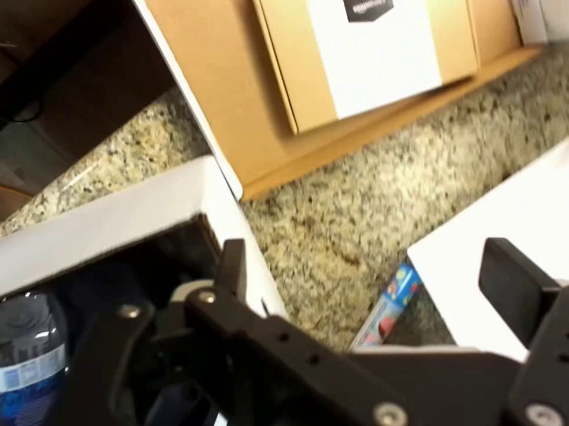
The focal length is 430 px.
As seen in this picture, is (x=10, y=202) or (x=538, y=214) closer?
(x=538, y=214)

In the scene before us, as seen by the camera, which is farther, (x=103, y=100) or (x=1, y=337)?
(x=103, y=100)

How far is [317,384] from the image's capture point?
0.250 ft

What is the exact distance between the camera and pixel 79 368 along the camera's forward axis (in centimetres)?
8.8

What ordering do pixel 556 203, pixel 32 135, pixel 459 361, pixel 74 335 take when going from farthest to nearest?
pixel 32 135 → pixel 556 203 → pixel 74 335 → pixel 459 361

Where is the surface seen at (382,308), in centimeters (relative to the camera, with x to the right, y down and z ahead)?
(12.8, 12.6, 57.1)

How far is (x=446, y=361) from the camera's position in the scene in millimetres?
93

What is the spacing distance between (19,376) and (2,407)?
0.125 ft

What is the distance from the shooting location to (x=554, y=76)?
0.556m

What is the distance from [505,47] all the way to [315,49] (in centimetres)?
24.1

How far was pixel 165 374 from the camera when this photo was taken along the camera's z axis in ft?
0.377

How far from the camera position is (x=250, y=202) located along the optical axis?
20.73 inches

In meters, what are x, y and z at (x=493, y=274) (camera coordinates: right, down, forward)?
(0.073, 0.021, 0.151)

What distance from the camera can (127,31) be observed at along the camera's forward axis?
1.180m

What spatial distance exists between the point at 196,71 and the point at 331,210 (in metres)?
0.229

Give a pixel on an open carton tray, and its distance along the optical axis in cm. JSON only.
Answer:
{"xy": [283, 160], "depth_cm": 51.5}

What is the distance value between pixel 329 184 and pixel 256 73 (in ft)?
0.520

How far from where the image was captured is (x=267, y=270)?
524 mm

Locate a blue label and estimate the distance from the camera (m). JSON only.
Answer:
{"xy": [29, 365], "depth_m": 0.336}
